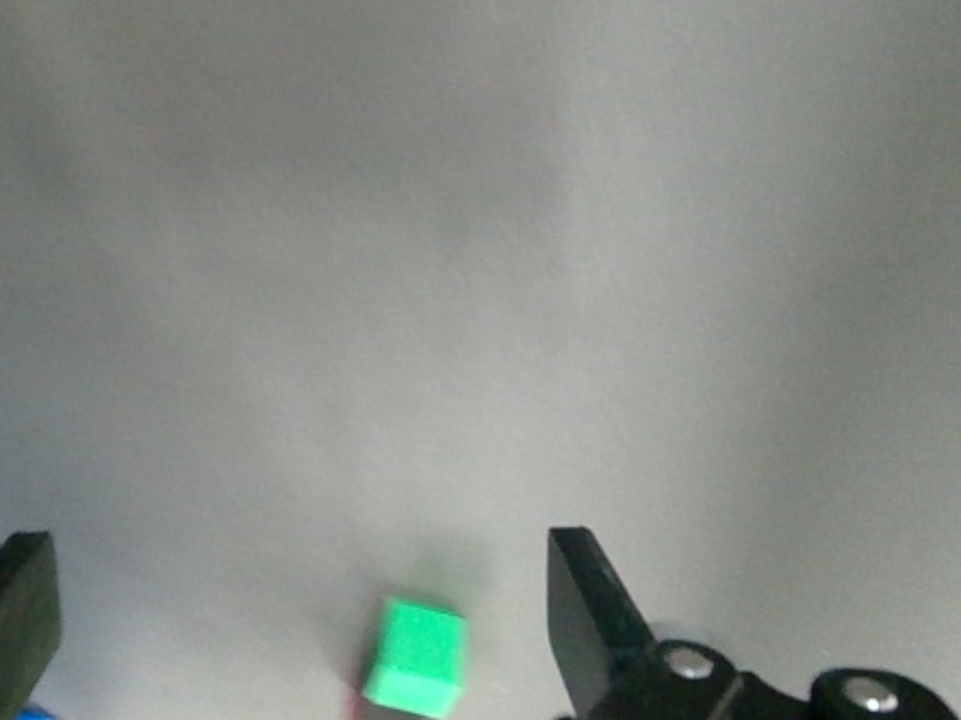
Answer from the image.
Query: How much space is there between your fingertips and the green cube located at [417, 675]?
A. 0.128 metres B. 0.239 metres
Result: B. 0.239 metres
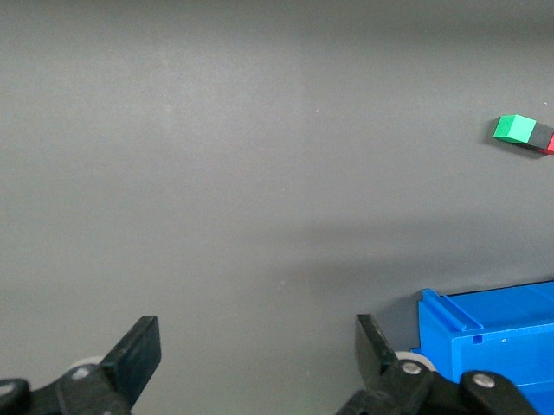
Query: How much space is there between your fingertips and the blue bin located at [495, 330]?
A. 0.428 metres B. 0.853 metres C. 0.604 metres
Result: A. 0.428 metres
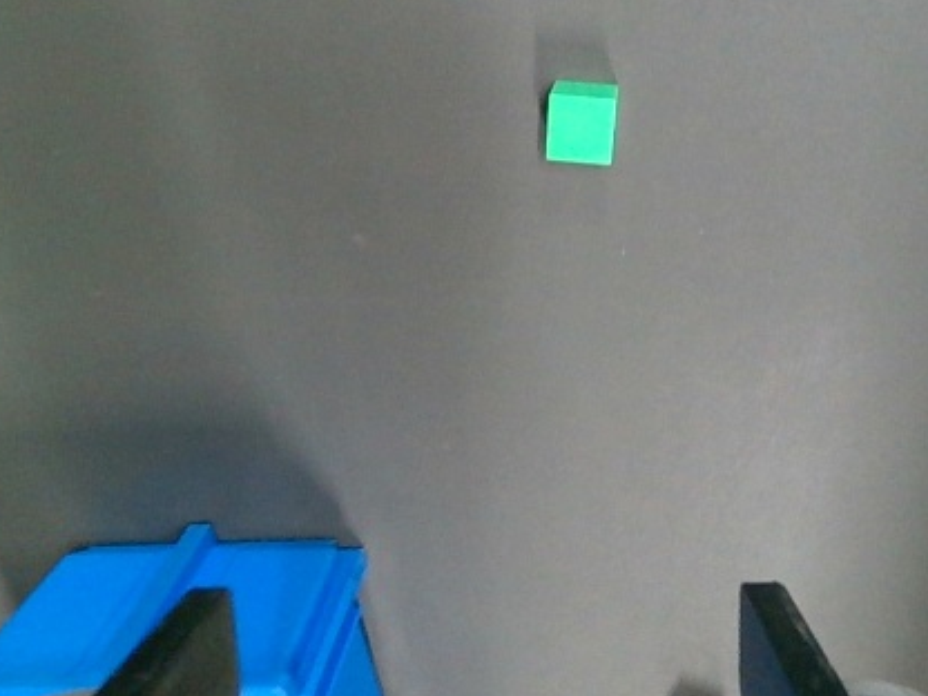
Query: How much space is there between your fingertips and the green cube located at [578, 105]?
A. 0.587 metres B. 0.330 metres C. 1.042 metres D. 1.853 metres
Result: B. 0.330 metres
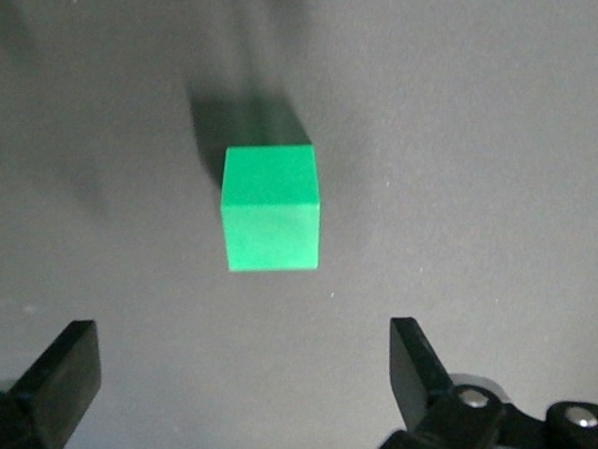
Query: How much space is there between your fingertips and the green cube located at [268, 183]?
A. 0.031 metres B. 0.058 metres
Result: B. 0.058 metres
